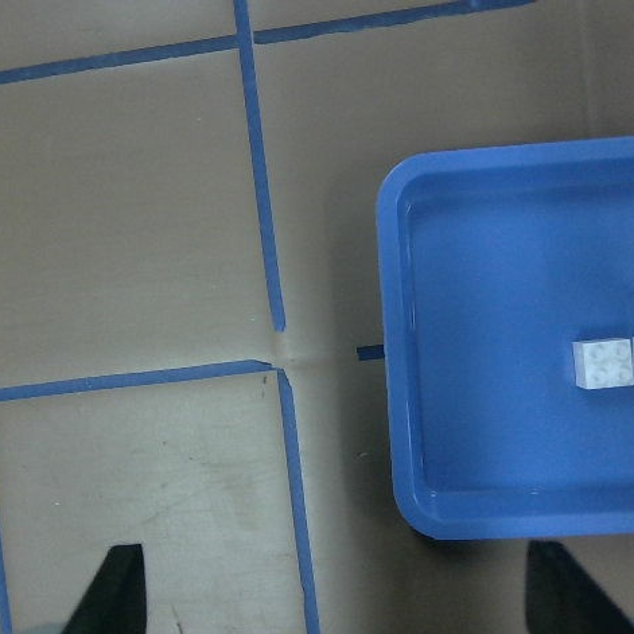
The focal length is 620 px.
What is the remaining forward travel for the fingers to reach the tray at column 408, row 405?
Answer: 26.8 centimeters
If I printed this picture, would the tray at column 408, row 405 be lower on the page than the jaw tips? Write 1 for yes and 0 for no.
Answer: 0
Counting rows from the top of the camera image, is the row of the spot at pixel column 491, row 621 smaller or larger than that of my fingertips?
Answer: larger
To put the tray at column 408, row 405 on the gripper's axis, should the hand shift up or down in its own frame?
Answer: down
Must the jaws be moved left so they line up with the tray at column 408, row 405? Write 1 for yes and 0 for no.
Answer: 0
